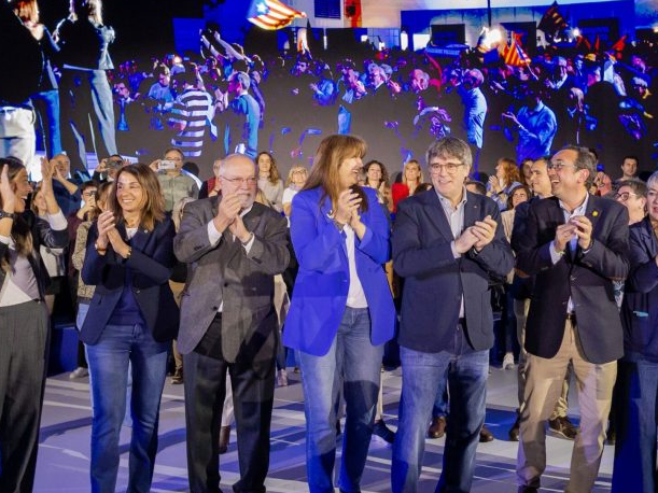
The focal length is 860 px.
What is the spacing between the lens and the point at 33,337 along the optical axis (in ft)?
11.9

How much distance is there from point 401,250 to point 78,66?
25.9 feet

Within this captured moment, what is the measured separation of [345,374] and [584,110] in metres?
8.24

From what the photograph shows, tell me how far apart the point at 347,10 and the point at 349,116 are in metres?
1.31

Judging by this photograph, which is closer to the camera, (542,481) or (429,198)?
(429,198)

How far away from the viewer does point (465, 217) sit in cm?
341

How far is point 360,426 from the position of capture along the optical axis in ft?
11.9

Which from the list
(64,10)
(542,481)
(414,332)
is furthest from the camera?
(64,10)

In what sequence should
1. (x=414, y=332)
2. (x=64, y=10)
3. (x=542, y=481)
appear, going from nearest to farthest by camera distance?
1. (x=414, y=332)
2. (x=542, y=481)
3. (x=64, y=10)

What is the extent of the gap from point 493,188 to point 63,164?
4.19m

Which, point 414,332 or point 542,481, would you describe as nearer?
point 414,332

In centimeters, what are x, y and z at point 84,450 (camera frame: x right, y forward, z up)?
(-141, 502, -118)

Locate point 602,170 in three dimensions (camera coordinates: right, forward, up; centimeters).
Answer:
(346, 1077, 96)

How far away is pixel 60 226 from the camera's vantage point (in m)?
3.83

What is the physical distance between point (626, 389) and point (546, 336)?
1.31ft

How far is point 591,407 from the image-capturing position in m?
3.62

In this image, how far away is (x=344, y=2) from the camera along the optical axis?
10753 millimetres

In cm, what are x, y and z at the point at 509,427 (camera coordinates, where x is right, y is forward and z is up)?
(115, 535, -115)

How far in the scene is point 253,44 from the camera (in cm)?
1058

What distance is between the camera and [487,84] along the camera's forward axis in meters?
10.8

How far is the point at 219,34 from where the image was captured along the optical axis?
414 inches

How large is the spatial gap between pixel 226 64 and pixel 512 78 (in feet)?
11.5

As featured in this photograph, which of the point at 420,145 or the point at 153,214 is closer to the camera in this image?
the point at 153,214
